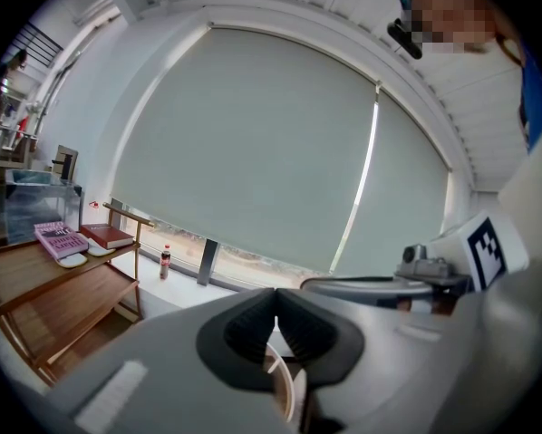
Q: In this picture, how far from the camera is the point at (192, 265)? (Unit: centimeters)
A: Approximately 93.0 centimeters
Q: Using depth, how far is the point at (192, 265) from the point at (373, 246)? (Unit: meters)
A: Approximately 1.420 meters
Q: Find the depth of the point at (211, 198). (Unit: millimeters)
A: Approximately 753 millimeters
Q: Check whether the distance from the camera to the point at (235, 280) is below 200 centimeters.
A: Yes
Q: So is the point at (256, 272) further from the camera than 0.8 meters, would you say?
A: Yes
